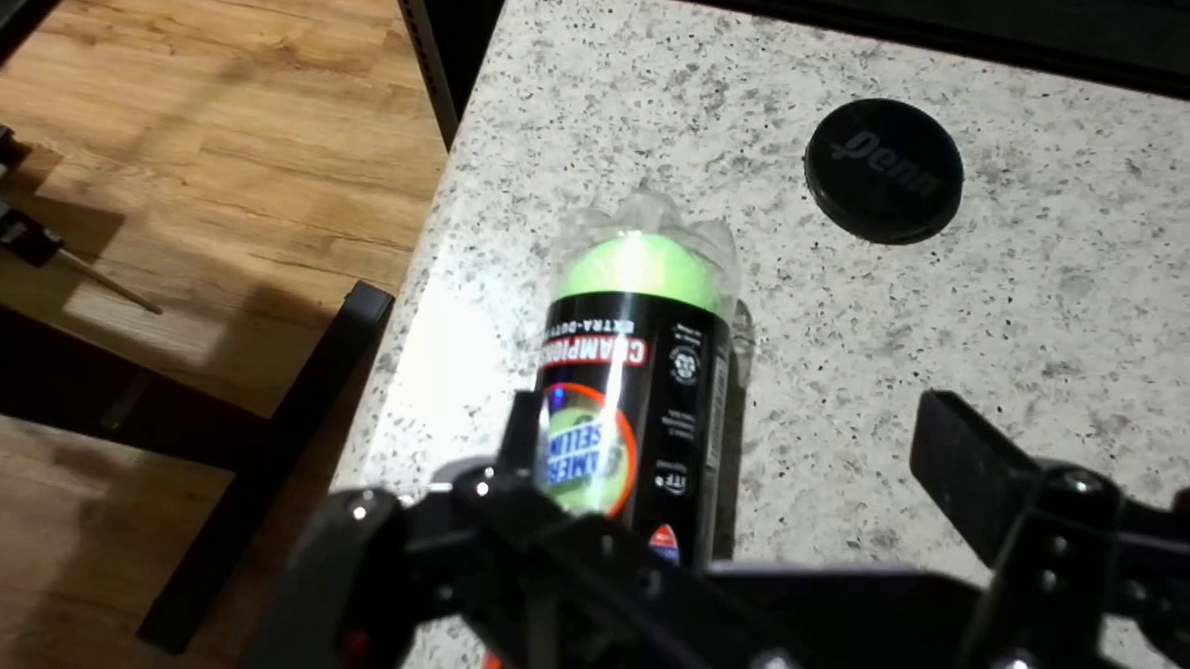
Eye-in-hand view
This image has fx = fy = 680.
- which way does the black round lid need to move to get to the yellow-green tennis ball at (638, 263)? left or right?
- left
- I need to know whether the black round lid is too wide for fingers that open to 17 cm. Is it? Reply YES or NO.
- NO
- Direction in the image for moving the black round lid to the yellow-green tennis ball? Answer up or down.
- down
